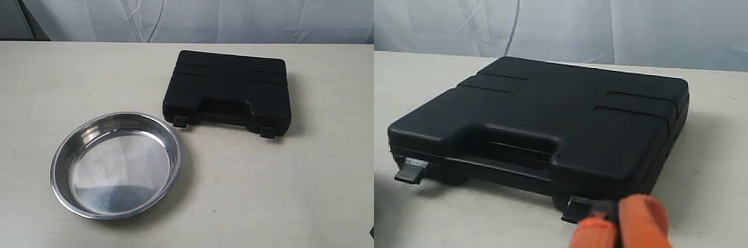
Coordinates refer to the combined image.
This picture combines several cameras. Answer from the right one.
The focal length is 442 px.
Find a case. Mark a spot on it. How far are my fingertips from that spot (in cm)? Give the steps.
Where the fingertips would meet: pixel (618, 231), depth ≈ 12.0 cm
Case: pixel (546, 124), depth ≈ 45.1 cm
Forward = object depth − fingertip depth = 45.1 − 12.0 = 33.1 cm
Right of the fingertips ≈ -7.6 cm
Down from the fingertips ≈ -2.2 cm
Total distance = √(forward² + right² + down²) = √(33.1² + (-7.6)² + (-2.2)²) = 34.0 cm
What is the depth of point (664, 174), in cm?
46.1
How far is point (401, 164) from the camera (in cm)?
45.8
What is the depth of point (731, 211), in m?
0.409
